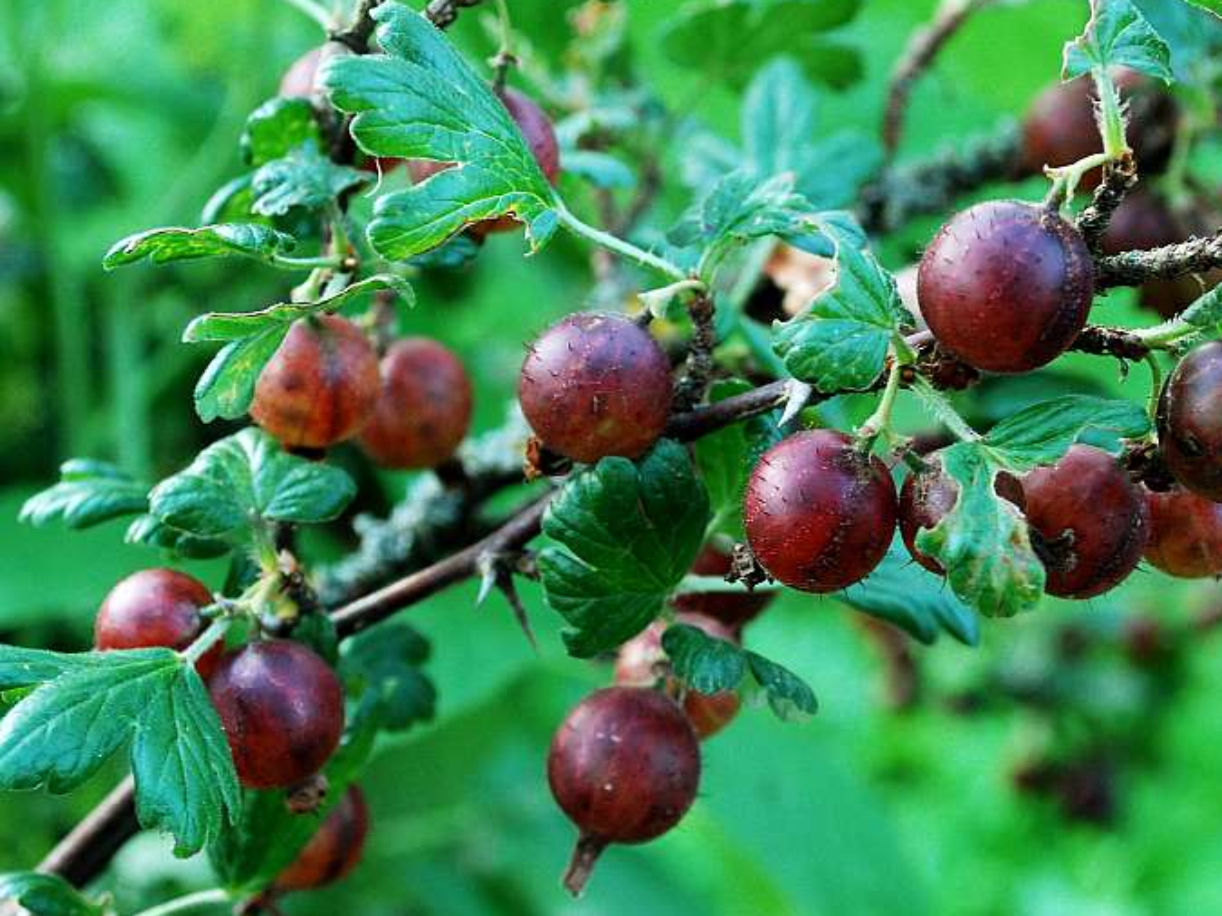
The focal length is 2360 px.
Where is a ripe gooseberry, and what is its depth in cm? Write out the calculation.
Pixel: (621, 772)
Edges: (574, 893), (654, 690)
Apparent size = √((654 − 574)² + (893 − 690)²) = 218 px
Physical size ≈ 2.2 cm
Depth = focal length × physical size / apparent size = 2360 × 2.2 / 218 = 23.8 cm
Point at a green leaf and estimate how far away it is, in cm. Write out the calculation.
Pixel: (437, 131)
Edges: (372, 13), (534, 247)
Apparent size = √((534 − 372)² + (247 − 13)²) = 285 px
Physical size ≈ 2.7 cm
Depth = focal length × physical size / apparent size = 2360 × 2.7 / 285 = 22.4 cm
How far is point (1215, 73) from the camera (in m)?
0.32
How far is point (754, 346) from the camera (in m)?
0.29
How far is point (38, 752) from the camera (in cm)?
21.8
